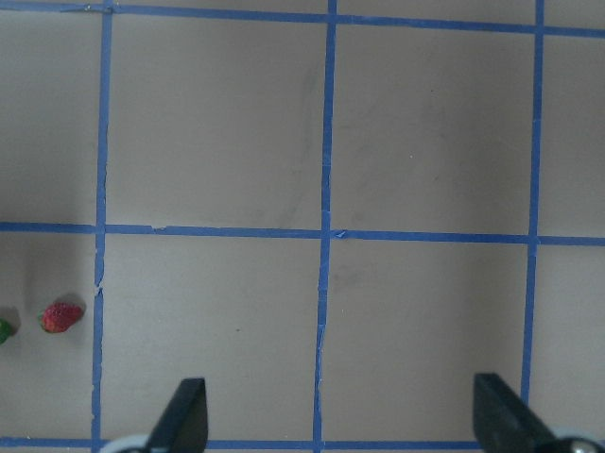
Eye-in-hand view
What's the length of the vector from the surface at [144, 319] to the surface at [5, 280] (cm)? roughly 15.3 cm
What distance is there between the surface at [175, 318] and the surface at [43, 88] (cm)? roughly 28.3 cm
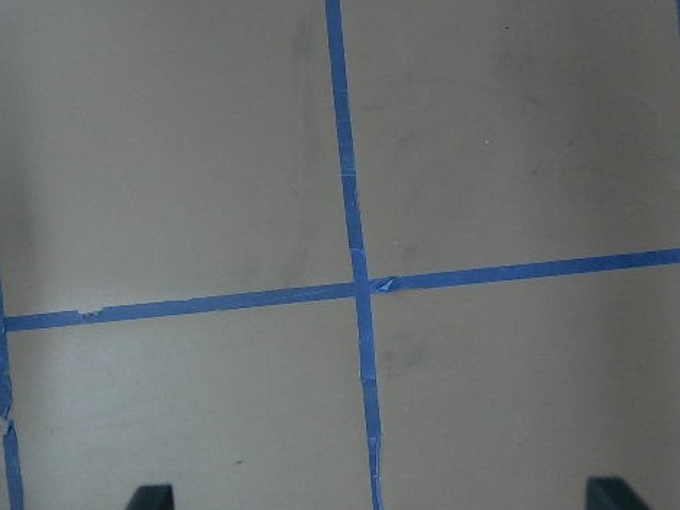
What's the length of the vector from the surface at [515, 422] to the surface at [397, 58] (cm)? roughly 25.6 cm
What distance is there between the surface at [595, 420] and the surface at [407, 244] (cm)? roughly 17.5 cm
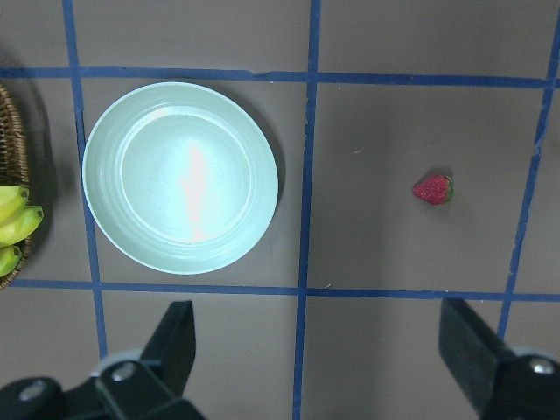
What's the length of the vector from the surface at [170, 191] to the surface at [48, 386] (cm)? roughly 35.0 cm
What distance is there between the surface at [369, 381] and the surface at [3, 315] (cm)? roughly 44.6 cm
